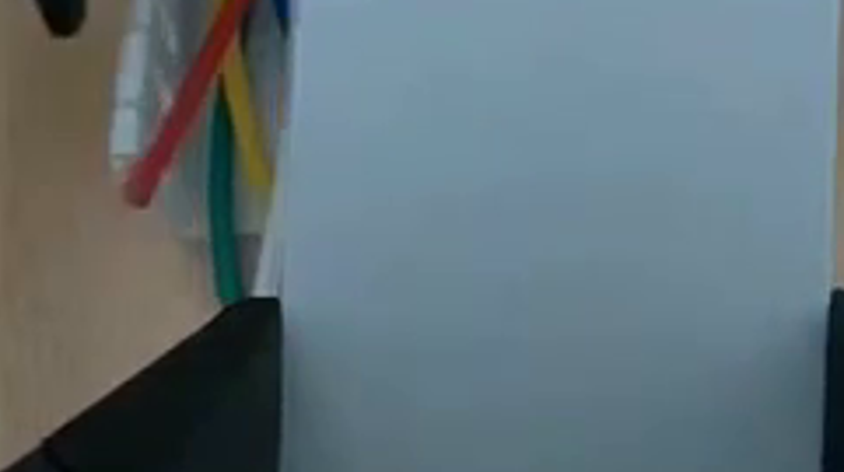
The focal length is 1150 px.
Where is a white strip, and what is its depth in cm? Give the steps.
Position in the image: (551, 201)
Edges: (283, 194), (829, 213)
Size in the image = sqrt((829 - 283)**2 + (213 - 194)**2) = 546 px
Real size ~ 4.9 cm
Depth = focal length * real size / size in the image = 1150 * 4.9 / 546 = 10.3 cm
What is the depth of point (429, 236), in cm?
10.2
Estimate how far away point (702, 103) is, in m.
0.10
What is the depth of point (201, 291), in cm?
22.5
